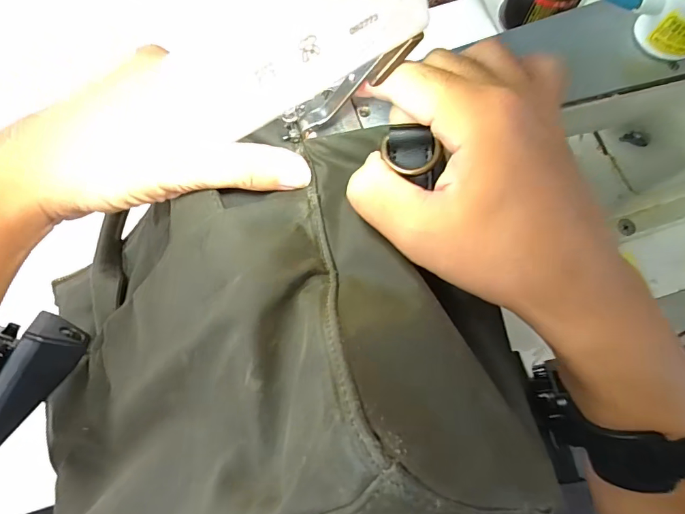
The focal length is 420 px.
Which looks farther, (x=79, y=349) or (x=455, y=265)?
(x=79, y=349)

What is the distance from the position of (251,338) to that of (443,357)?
7.4cm

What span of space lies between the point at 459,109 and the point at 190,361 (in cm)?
15.4

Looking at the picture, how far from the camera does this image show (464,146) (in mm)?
163

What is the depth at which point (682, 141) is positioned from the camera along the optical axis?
0.265 m

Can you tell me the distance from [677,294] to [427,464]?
1.180 feet

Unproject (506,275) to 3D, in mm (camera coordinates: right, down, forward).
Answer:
(62, 7, 160)

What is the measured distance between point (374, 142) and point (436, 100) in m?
0.044

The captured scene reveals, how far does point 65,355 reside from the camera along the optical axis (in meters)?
0.215

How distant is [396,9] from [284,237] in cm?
10.7

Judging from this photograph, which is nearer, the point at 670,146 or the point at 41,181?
the point at 41,181

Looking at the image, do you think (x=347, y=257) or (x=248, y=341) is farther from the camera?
(x=347, y=257)

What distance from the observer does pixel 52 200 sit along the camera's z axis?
0.179 metres

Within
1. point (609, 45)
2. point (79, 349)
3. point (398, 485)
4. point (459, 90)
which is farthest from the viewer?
point (609, 45)

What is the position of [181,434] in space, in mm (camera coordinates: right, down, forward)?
(-73, 81, 191)

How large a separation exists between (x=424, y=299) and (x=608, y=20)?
207 millimetres

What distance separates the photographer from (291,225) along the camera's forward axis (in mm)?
203

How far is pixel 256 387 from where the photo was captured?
0.527 feet

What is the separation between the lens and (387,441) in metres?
0.118

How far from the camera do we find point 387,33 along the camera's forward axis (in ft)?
0.384

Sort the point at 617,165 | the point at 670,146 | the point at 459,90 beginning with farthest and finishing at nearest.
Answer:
the point at 617,165, the point at 670,146, the point at 459,90

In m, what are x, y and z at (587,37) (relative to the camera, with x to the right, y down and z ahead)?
(0.141, -0.127, 0.247)

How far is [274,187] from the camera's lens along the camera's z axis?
0.705 feet
